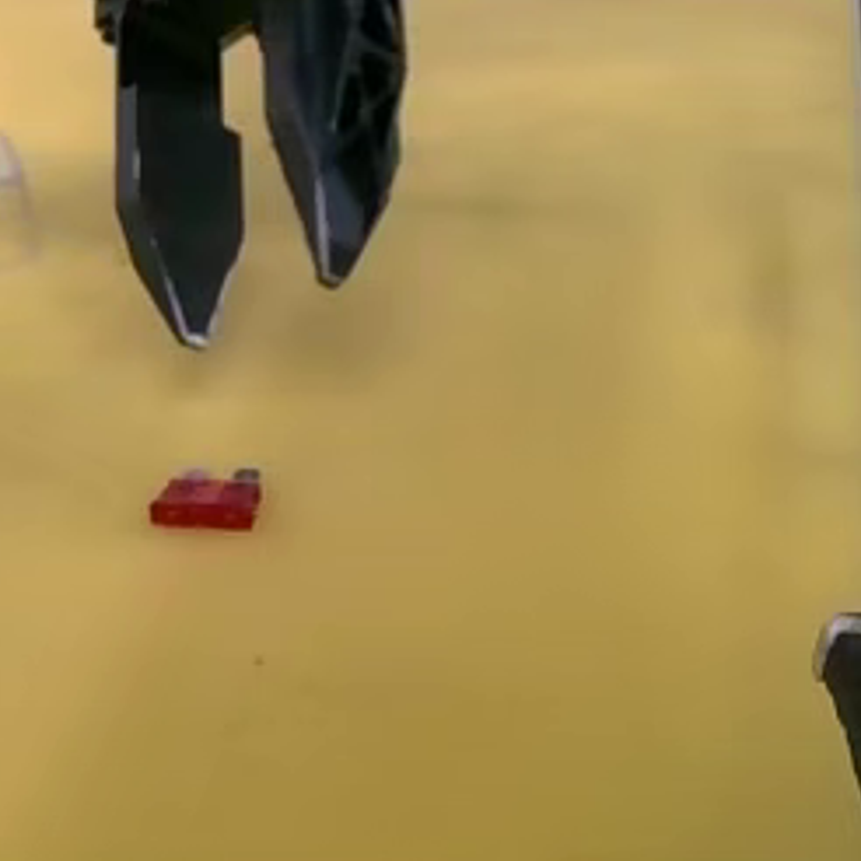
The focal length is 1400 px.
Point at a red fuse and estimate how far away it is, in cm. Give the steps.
Pixel: (197, 502)
Endpoints: (152, 500), (260, 500)
Span in the image = 260 - 152 = 108 px
Actual span ≈ 1.9 cm
Distance from the camera = focal length · actual span / span in the image = 1400 · 1.9 / 108 = 24.6 cm
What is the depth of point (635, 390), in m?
0.278
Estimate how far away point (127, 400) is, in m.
0.286
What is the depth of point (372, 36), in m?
0.270
